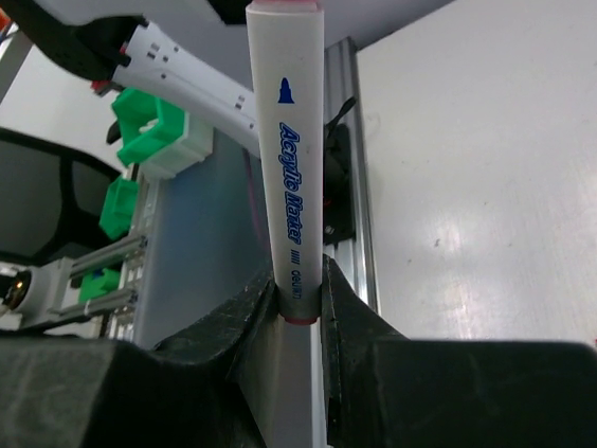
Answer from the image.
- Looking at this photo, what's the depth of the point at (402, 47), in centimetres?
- 66.3cm.
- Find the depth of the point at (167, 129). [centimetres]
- 78.9cm.
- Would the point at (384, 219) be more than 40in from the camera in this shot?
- Nope.
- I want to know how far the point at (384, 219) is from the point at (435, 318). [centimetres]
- 15.2cm.
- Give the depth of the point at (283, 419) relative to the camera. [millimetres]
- 545mm.
